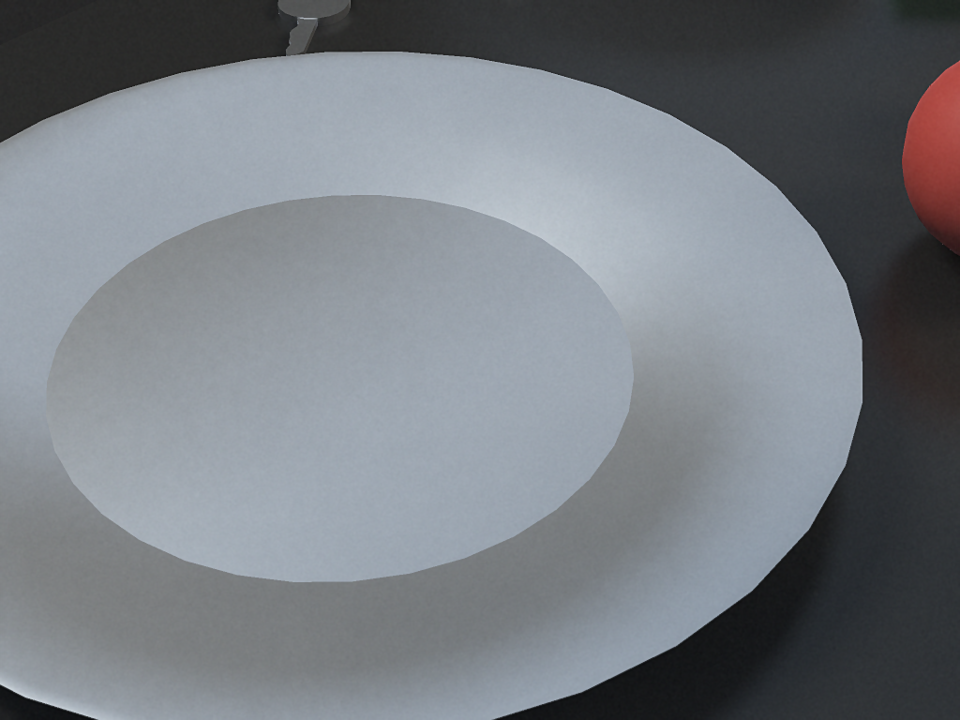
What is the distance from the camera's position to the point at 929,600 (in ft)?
1.173

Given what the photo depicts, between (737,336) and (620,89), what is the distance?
0.136 m

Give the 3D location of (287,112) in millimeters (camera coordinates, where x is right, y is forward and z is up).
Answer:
(-56, 482, 72)

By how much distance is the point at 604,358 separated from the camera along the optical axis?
16.24 inches

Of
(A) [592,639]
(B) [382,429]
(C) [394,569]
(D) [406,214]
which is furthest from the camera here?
(D) [406,214]

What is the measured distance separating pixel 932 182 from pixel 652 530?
0.132m

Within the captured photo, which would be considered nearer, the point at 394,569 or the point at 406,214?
the point at 394,569

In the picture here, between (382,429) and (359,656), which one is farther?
(382,429)

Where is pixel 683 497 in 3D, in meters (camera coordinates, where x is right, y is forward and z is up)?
(0.045, 0.365, -0.030)

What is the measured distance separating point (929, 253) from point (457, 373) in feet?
0.454

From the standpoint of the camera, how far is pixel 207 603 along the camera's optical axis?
1.141 ft

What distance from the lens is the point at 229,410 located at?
1.309 ft

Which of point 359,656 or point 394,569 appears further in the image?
point 394,569

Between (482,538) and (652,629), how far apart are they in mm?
53

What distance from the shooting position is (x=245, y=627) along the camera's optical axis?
1.115ft

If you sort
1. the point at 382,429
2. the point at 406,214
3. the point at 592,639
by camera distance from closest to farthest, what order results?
the point at 592,639, the point at 382,429, the point at 406,214

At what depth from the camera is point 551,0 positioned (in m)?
0.559

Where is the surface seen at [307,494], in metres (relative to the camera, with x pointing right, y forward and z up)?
(-0.039, 0.377, -0.031)

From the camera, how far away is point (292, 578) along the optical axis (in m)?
0.358

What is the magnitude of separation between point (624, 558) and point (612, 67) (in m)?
0.221

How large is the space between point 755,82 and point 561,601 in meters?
0.234

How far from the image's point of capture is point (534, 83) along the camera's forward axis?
484 millimetres

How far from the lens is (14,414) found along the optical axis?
15.54 inches
